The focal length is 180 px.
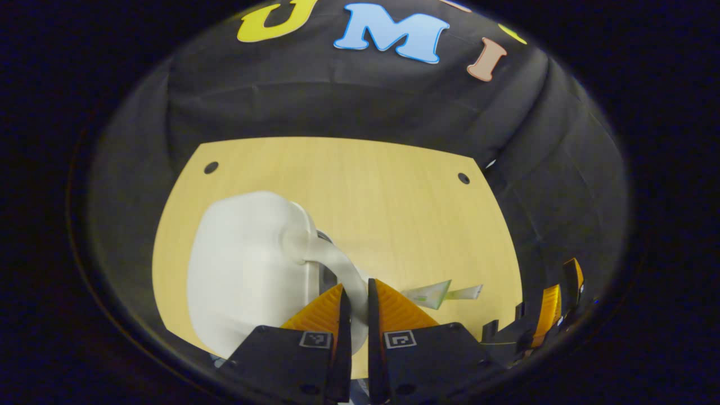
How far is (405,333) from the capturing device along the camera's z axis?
7.2cm

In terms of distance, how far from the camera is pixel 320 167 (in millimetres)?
538

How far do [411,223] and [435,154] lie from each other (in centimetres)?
40.3

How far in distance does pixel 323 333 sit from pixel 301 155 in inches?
22.70

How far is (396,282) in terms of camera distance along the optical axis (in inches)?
15.35

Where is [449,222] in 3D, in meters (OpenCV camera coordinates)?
(0.282, 0.059, 0.516)

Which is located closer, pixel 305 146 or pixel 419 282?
pixel 419 282

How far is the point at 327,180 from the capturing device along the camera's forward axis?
0.516 metres

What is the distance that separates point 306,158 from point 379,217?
31.5 cm

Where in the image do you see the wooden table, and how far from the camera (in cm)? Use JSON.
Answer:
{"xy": [382, 197], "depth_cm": 51.9}

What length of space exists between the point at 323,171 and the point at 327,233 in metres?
0.221

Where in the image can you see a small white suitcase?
[247, 275]

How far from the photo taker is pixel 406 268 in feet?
1.365

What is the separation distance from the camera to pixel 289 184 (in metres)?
0.486

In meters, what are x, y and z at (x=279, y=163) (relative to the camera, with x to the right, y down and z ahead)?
(-0.255, -0.152, 0.518)

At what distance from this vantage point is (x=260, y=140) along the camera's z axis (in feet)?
1.861

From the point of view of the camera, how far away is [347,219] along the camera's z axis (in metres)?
0.462

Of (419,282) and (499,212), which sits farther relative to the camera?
(499,212)
